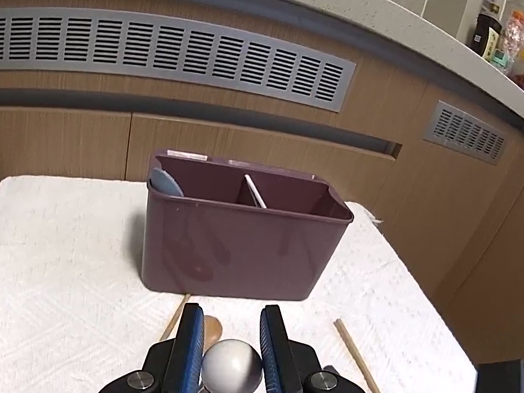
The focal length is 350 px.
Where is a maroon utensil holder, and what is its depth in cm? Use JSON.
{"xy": [211, 241], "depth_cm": 29.2}
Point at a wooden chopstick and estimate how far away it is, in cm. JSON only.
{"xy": [339, 325], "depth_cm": 33.6}
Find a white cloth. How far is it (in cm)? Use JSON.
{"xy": [51, 309], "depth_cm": 26.8}
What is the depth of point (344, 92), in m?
0.461
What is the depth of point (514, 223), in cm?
64.0
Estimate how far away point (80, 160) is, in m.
0.439
